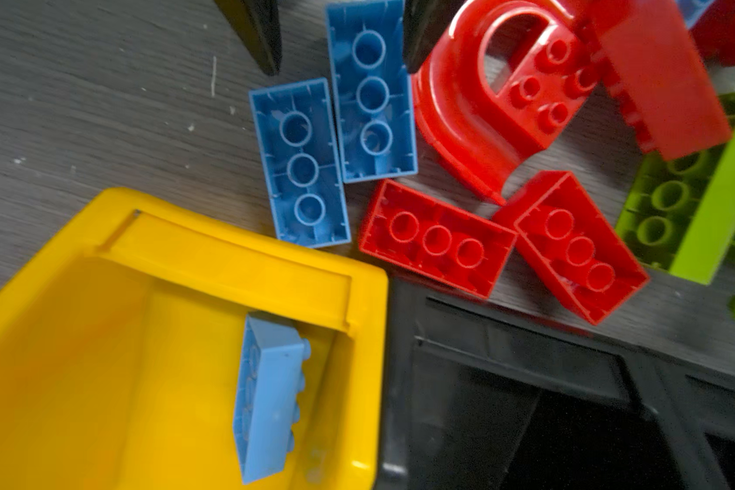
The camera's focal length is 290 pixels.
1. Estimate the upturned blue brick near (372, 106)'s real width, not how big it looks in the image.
around 3.0 centimeters
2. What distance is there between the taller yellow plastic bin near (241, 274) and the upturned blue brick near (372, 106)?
around 8.3 centimeters
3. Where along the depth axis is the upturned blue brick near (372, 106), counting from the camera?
around 12.2 centimeters
